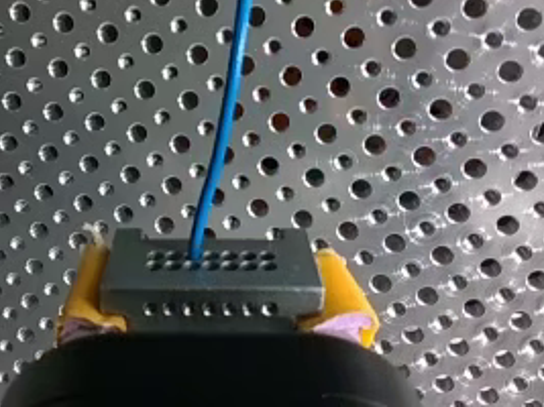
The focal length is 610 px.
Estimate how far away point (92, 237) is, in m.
0.289
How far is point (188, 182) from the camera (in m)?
0.276
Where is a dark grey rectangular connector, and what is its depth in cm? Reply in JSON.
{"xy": [243, 289], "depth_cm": 11.2}
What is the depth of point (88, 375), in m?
0.079
